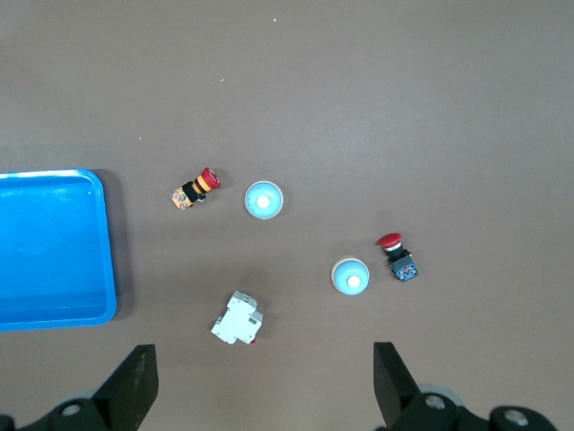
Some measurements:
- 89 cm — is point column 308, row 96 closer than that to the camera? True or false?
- true
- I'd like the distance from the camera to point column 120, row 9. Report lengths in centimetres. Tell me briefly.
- Roughly 59.4 cm.
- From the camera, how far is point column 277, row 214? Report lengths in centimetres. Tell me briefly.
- About 63.2 cm from the camera.
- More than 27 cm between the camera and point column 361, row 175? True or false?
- true
